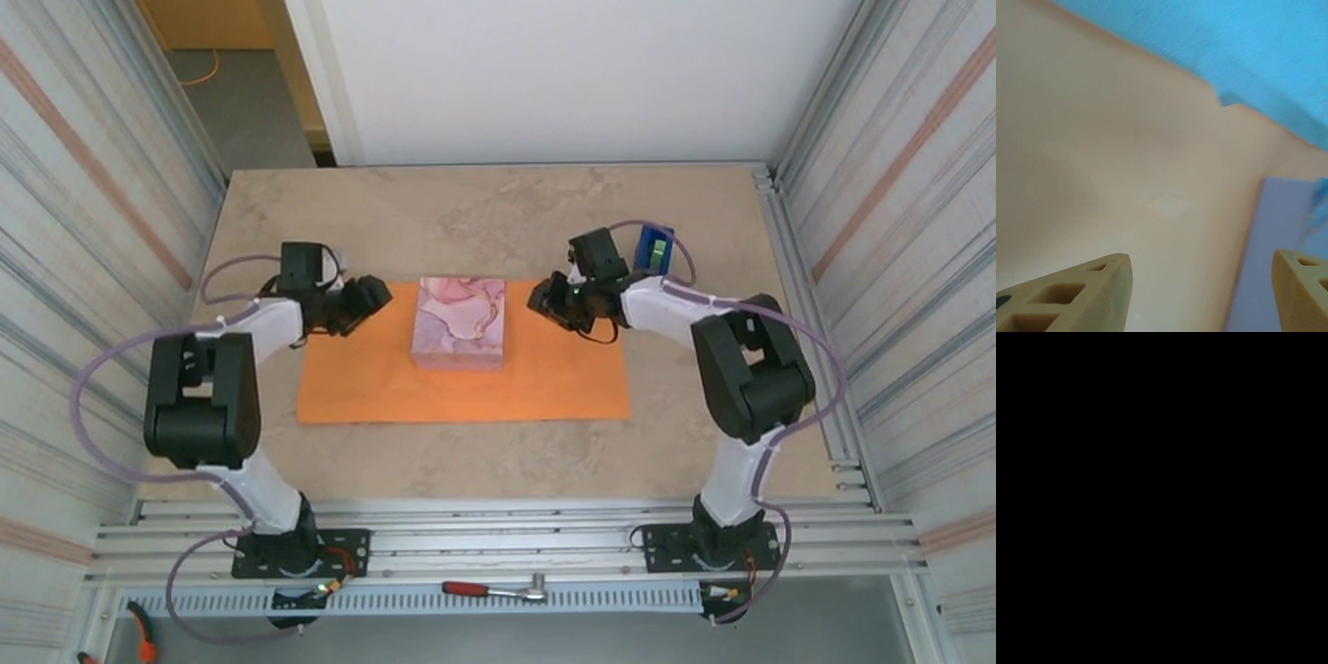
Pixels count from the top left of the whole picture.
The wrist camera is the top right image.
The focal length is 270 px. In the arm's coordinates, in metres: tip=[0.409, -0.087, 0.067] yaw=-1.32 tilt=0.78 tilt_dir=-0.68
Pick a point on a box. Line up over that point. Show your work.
Box: pixel (1304, 235)
Going straight down, the gripper lands at: (1141, 234)
Gap right in the picture: about 0.078 m
Gap up in the picture: about -0.006 m
Picture right, in the arm's axes = (cos(yaw), sin(yaw)) = (cos(-1.32), sin(-1.32)) = (0.248, -0.969)
Picture up, in the arm's axes = (-sin(yaw), cos(yaw)) = (0.969, 0.248)
Move = gap right * picture right + gap up * picture up = 0.078 * (0.248, -0.969) + (-0.006) * (0.969, 0.248) = (0.014, -0.077) m
Goal = tip + move = (0.409, -0.087) + (0.014, -0.077) = (0.423, -0.164) m
Distance to move = sqrt(0.014^2 + (-0.077)^2) = 0.078 m
Already lined up (within 0.02 m)? 0.078 >= 0.02, so no
